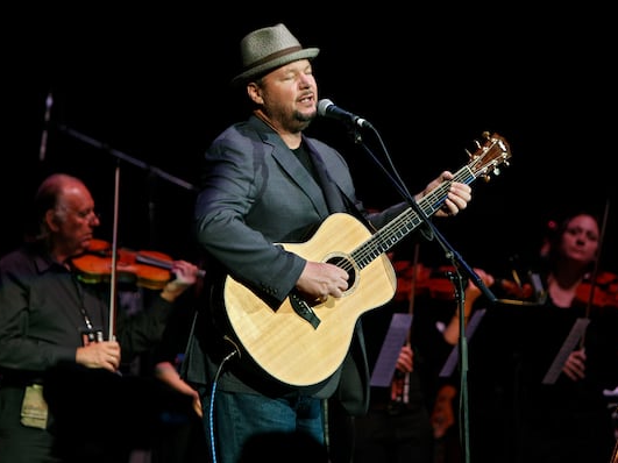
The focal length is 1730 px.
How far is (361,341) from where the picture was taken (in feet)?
22.2

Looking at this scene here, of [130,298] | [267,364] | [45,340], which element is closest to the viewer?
[267,364]

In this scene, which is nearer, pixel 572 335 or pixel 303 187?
pixel 303 187

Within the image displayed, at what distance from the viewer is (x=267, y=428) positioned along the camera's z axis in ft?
20.2

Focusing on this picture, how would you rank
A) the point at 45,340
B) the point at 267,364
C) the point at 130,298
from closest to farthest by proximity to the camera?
the point at 267,364 → the point at 45,340 → the point at 130,298

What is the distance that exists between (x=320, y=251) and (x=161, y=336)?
4.18 meters

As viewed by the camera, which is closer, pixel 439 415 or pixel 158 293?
pixel 158 293

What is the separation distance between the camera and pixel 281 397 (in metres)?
6.28

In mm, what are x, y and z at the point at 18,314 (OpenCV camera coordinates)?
(-1628, 466, 9668)

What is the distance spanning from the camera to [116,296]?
10.5 meters

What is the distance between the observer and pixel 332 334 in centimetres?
645

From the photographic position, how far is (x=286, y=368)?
615cm

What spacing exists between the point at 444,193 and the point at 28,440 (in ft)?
11.6

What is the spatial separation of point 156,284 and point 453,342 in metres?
2.17

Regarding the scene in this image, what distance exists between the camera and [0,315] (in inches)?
377

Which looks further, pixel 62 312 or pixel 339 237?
pixel 62 312

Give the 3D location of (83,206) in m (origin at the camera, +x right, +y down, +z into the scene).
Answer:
(-1.39, -0.15, 10.61)

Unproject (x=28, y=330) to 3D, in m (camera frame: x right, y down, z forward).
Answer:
(-1.59, 0.56, 9.77)

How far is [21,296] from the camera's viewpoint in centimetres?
977

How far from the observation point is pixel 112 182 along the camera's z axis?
14.2 metres

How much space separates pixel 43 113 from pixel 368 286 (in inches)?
276

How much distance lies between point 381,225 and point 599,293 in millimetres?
4969

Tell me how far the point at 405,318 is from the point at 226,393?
4.23m
